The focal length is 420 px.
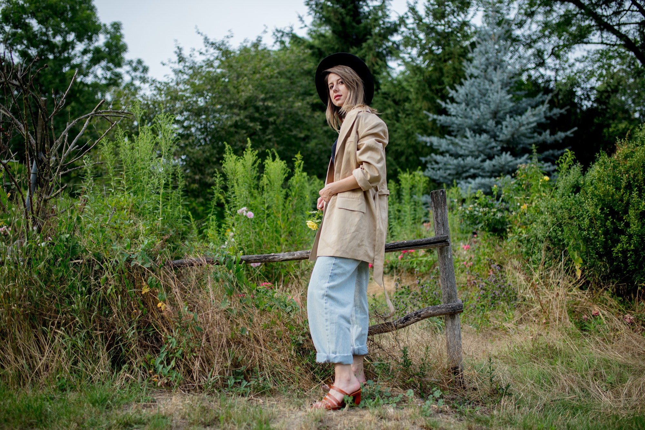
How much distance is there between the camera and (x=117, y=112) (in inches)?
125

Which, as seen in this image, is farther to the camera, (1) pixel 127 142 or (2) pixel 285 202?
(2) pixel 285 202

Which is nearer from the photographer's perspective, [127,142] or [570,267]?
[127,142]

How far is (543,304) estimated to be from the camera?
3922mm

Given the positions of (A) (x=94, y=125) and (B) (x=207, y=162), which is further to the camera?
(B) (x=207, y=162)

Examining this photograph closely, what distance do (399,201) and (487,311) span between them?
8.24 metres

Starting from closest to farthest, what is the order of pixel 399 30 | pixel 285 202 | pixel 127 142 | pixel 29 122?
pixel 127 142 → pixel 285 202 → pixel 29 122 → pixel 399 30

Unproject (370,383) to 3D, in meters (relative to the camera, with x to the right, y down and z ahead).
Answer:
(0.30, 1.04, 2.61)

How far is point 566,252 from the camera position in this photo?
429 centimetres

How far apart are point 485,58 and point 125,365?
9379mm

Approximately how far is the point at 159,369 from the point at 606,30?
1291 cm

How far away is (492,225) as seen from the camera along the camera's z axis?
5.26 metres

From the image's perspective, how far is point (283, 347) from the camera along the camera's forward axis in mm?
2762

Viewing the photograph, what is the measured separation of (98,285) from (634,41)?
12848mm

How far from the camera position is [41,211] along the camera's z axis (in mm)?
2961

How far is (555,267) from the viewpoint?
4.22m

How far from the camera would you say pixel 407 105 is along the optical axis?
477 inches

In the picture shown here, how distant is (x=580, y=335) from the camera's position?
3.66 m

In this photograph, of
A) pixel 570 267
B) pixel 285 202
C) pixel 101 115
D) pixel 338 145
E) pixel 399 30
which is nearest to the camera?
pixel 338 145

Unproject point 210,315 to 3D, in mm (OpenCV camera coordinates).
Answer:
(-739, 661, 2785)

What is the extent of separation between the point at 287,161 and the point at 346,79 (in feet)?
34.9

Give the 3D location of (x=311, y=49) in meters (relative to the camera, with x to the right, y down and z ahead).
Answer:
(-0.42, -6.13, 15.66)

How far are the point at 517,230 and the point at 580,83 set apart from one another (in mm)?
7881
